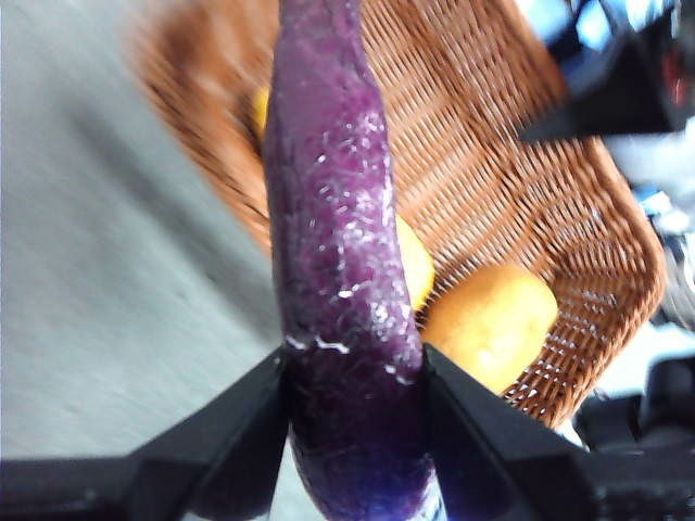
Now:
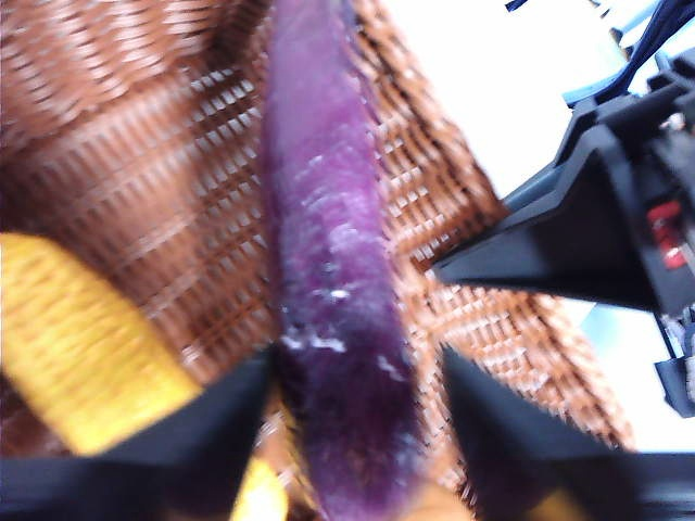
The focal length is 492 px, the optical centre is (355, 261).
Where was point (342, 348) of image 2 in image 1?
moved
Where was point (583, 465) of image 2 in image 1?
on the gripper
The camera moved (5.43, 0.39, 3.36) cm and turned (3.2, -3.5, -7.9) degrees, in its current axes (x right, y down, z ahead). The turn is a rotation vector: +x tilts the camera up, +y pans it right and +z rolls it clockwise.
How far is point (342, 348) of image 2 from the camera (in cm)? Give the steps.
Match in image 1: it moved, so can't triangulate
Estimated depth ≈ 10.4 cm
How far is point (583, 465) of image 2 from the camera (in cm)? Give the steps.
Match in image 1: it moves with the camera, so can't triangulate
Estimated depth ≈ 5.6 cm
